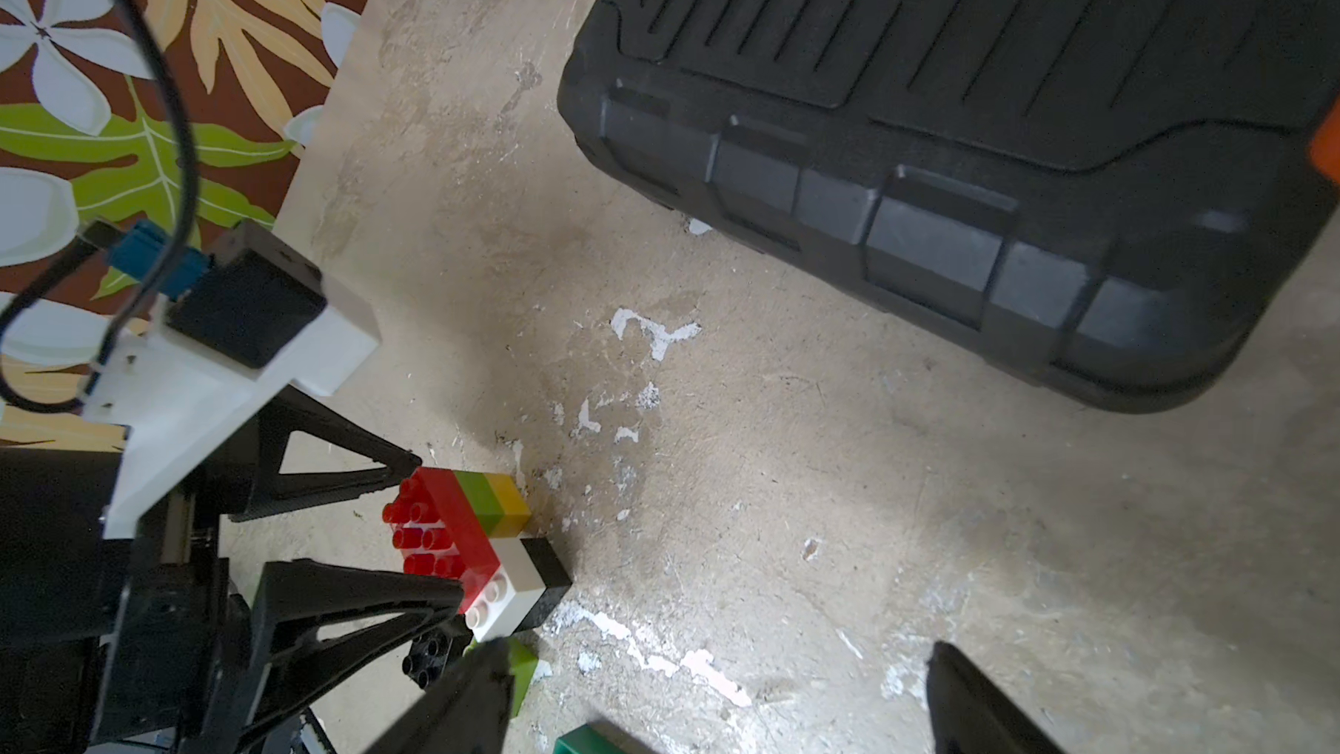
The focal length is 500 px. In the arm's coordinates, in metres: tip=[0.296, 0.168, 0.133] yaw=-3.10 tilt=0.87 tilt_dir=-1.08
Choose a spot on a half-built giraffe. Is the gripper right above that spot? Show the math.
Half-built giraffe: pixel (477, 519)
Spot straight below the gripper: (851, 610)
Offset right in the picture ≈ -0.177 m
Offset up in the picture ≈ 0.033 m
Picture right, in the arm's axes = (cos(yaw), sin(yaw)) = (cos(-3.10), sin(-3.10)) = (-0.999, -0.042)
Picture up, in the arm's axes = (-sin(yaw), cos(yaw)) = (0.042, -0.999)
Move = offset right × picture right + offset up × picture up = -0.177 × (-0.999, -0.042) + 0.033 × (0.042, -0.999) = (0.178, -0.026) m
New position = tip + move = (0.296, 0.168) + (0.178, -0.026) = (0.474, 0.142) m
Distance to move = √(0.178² + (-0.026)²) = 0.180 m
Lined up (within 0.02 m)? 0.180 ≥ 0.02, so no
